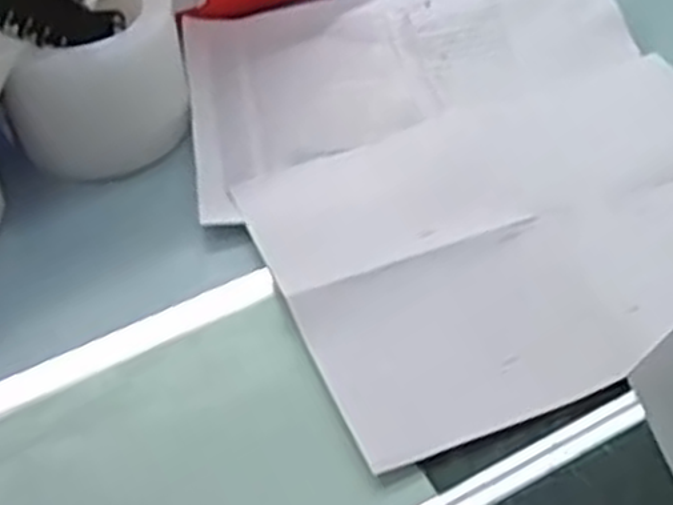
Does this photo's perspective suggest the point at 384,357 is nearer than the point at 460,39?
Yes

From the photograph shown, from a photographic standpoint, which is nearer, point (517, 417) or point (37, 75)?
point (517, 417)

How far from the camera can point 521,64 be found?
25.26 inches

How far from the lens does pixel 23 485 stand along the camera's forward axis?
17.49 inches

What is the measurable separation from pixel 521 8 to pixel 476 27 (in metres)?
0.034

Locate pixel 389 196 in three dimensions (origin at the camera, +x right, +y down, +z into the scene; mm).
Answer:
(31, -33, 565)

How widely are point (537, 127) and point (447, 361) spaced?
189mm

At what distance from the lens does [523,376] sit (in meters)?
0.466

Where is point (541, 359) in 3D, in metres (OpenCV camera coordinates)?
(0.098, 0.051, 0.472)

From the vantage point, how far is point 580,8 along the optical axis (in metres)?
0.670

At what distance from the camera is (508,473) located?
17.55 inches

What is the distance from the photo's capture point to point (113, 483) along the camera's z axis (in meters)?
0.451

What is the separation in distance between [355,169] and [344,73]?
0.099 meters

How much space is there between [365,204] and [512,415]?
6.30 inches

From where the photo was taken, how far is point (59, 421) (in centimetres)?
47.1

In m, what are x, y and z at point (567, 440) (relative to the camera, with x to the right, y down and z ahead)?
(0.104, 0.085, 0.451)

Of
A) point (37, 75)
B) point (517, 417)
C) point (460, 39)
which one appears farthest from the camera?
point (460, 39)

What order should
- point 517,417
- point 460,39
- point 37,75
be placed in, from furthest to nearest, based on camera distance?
point 460,39, point 37,75, point 517,417

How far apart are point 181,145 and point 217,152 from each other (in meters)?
0.028

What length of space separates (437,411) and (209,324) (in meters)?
0.125

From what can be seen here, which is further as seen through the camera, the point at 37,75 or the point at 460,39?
the point at 460,39

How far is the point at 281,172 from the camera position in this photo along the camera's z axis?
0.588 meters

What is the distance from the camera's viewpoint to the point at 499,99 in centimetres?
61.7
